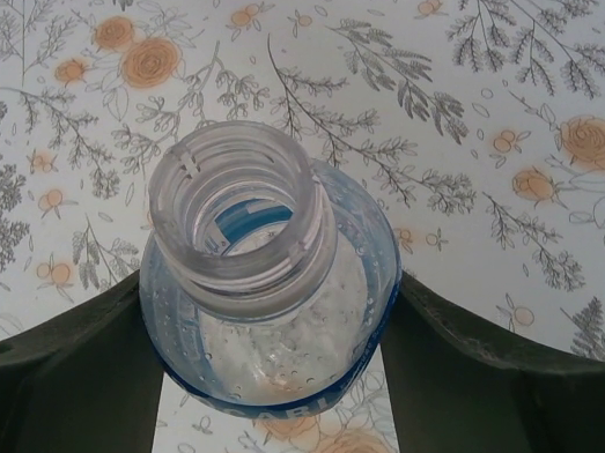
Input: Of the blue label at (257, 409) and the spot at pixel (131, 255), which has the smaller depth?
Output: The blue label at (257, 409)
Input: Of the spot at pixel (540, 267) and the spot at pixel (156, 258), which has the smaller depth?
Output: The spot at pixel (156, 258)
Input: Of the spot at pixel (12, 169) and the spot at pixel (537, 286), which has the smaller depth?
Output: The spot at pixel (537, 286)
